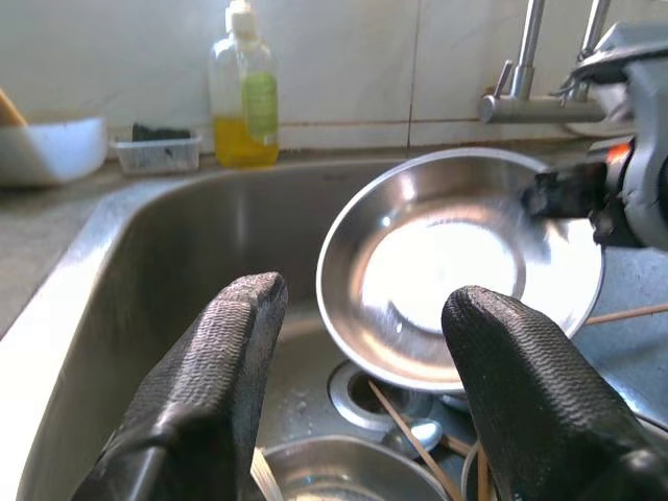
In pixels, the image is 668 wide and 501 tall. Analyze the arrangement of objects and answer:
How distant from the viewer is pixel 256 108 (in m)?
0.438

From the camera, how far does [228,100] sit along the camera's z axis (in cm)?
43.6

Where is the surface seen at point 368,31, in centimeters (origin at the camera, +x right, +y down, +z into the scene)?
(3.8, -26.3, 50.9)

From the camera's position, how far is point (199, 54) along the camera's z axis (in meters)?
0.464

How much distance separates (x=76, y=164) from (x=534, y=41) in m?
0.482

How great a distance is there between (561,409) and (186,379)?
0.178 ft

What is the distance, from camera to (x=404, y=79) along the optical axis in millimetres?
545

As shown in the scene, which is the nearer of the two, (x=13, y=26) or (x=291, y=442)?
(x=291, y=442)

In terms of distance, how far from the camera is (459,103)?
57.9 cm

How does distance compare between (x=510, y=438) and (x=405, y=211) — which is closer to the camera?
(x=510, y=438)

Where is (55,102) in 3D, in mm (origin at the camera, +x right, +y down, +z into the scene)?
(-298, -155, 444)

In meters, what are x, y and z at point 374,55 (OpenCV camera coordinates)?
(0.045, -0.240, 0.522)

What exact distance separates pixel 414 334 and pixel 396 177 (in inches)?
5.07

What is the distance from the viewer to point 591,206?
241 millimetres

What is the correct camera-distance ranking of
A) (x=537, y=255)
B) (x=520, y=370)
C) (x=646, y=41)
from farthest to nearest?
(x=537, y=255) → (x=646, y=41) → (x=520, y=370)

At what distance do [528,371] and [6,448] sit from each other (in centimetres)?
14.9

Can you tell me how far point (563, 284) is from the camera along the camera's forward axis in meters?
0.268

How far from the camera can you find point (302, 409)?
0.422m

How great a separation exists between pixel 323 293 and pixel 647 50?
0.730 ft

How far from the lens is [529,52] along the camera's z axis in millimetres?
460

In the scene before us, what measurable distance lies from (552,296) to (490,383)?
0.719 ft

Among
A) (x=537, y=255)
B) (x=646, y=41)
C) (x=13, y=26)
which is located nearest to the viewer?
(x=646, y=41)

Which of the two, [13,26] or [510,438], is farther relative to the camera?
[13,26]
